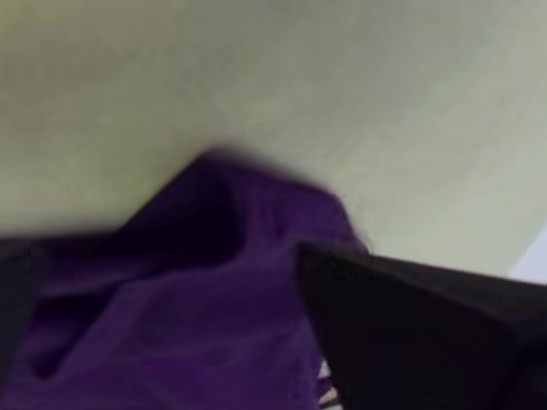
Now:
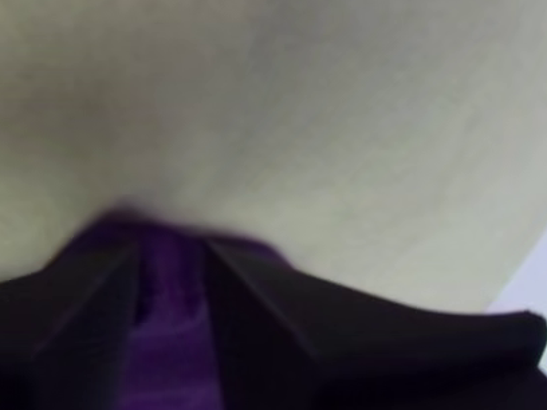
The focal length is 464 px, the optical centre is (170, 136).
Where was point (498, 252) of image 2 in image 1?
[512, 228]
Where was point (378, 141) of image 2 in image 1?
[435, 106]
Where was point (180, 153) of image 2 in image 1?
[285, 103]
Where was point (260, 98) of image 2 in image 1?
[356, 59]
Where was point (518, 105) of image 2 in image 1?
[544, 86]
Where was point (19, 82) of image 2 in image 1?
[169, 28]
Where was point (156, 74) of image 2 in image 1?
[282, 31]
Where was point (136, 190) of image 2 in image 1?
[241, 136]
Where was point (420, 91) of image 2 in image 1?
[472, 66]
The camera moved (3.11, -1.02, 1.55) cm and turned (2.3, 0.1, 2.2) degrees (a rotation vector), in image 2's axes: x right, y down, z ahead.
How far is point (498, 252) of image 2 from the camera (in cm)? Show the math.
In image 1: (512, 228)
Lens distortion: too large to triangulate
Estimated depth ≈ 24.6 cm
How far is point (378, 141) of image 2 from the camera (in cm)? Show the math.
In image 1: (435, 106)
Lens distortion: too large to triangulate
Estimated depth ≈ 13.3 cm
